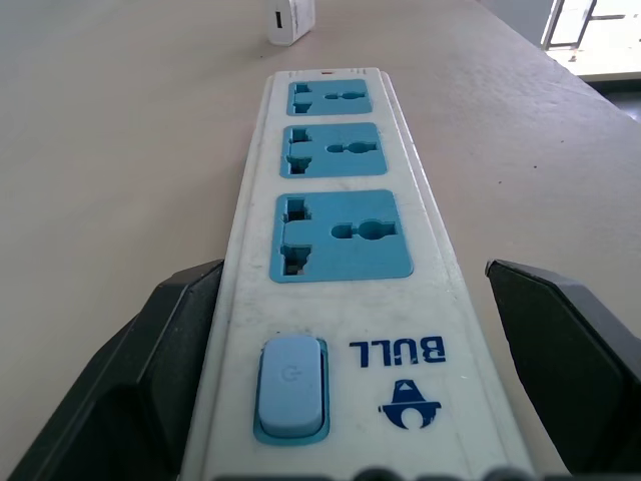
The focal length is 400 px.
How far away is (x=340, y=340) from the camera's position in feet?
0.251

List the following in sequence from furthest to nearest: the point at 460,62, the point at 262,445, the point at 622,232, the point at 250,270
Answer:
the point at 460,62
the point at 622,232
the point at 250,270
the point at 262,445

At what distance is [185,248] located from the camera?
13.9 cm

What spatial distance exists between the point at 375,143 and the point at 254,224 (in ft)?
0.169

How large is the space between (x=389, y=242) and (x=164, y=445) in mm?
62

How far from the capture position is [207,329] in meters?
0.084

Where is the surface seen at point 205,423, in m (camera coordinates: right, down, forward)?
(-0.020, 0.031, 0.068)

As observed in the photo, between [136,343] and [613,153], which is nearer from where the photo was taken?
[136,343]

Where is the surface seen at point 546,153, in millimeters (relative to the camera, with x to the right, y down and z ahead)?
(100, -39, 174)

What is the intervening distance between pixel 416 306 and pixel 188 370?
0.152 feet

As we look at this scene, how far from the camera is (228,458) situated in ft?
0.204

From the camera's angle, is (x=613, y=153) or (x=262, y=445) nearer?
(x=262, y=445)

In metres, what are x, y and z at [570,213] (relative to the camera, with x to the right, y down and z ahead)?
(0.092, -0.010, 0.143)

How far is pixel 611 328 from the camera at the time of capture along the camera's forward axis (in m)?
0.065

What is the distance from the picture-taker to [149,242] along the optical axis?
0.141 metres

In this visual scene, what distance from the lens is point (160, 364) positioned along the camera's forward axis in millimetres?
64

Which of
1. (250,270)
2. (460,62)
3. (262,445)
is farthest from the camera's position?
(460,62)

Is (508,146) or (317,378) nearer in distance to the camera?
(317,378)

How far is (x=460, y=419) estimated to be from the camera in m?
0.065

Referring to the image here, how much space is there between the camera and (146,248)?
0.139 meters

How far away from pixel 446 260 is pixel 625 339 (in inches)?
1.41
